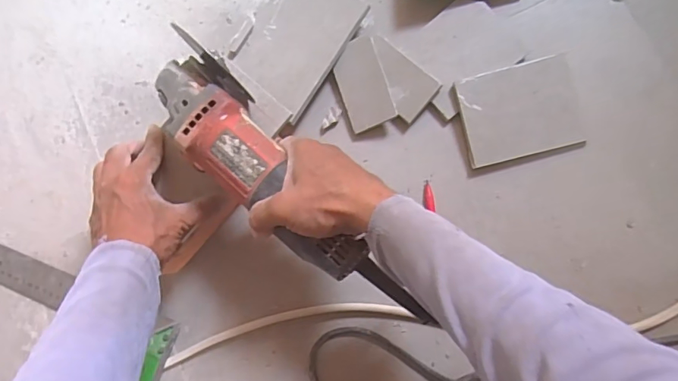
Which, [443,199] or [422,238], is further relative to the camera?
[443,199]

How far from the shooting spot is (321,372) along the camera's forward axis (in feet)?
1.650

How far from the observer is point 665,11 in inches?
18.90

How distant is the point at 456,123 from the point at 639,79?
183 millimetres

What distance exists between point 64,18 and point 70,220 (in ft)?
0.812

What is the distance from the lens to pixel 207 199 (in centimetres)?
46.4

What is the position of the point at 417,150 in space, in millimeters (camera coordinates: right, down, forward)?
(84, -43, 513)

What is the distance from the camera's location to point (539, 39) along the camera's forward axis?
19.56 inches

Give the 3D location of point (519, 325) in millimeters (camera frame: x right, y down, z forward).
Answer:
(101, 75, 269)

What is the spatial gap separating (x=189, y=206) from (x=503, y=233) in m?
0.315

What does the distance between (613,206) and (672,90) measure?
0.127 meters

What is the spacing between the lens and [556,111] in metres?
0.483

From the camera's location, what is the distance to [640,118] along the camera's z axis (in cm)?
47.6

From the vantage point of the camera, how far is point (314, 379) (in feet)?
1.650

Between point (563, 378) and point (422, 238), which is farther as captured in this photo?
point (422, 238)

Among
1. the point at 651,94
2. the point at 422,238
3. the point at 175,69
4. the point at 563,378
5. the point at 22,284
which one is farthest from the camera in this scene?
the point at 22,284

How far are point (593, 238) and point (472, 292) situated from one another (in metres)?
0.258

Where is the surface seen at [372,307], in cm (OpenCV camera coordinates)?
(3.6, 12.4, 50.9)

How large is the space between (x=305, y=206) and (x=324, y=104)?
20.9 centimetres

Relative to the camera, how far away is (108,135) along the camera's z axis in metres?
0.566

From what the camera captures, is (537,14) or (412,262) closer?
(412,262)

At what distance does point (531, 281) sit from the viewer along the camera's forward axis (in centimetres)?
29.3

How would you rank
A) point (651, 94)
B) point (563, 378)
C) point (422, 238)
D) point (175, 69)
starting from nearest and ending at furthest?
point (563, 378), point (422, 238), point (175, 69), point (651, 94)
